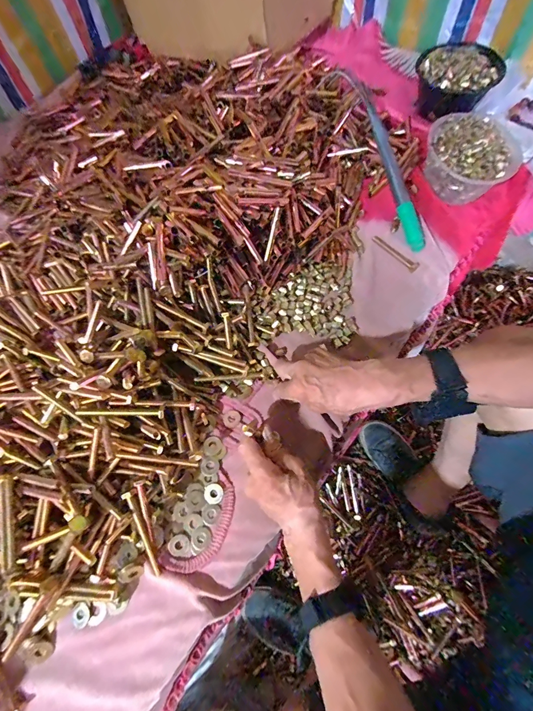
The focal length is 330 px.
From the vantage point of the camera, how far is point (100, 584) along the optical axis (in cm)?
37.9

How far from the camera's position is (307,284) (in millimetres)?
563

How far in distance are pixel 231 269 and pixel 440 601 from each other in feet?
2.60

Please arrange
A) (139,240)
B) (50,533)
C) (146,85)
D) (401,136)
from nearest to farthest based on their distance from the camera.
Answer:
(50,533), (139,240), (401,136), (146,85)

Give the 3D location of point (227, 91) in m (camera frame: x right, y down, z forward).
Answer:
(-0.076, -0.520, 0.651)

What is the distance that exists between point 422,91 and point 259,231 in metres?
0.53

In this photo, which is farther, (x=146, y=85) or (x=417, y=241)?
(x=146, y=85)

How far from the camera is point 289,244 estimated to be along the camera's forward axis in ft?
1.77

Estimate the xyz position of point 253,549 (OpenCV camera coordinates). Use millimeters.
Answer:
(-16, 243, 414)

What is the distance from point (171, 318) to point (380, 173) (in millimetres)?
506

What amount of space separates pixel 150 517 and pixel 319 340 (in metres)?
0.34

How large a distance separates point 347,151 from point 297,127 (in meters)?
0.11

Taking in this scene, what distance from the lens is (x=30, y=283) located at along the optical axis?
1.841 feet

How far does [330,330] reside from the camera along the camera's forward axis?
0.53 metres

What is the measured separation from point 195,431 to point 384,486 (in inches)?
20.36

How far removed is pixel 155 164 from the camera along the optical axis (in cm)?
58.0

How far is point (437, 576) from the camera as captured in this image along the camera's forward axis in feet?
2.31

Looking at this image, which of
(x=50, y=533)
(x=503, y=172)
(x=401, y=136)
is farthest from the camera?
(x=401, y=136)

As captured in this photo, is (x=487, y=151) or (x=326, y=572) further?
(x=487, y=151)

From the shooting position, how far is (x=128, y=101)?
2.394ft

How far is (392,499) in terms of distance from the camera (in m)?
0.74

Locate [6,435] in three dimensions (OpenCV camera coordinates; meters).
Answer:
(-0.351, 0.108, 0.446)

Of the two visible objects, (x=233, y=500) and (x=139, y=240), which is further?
(x=139, y=240)
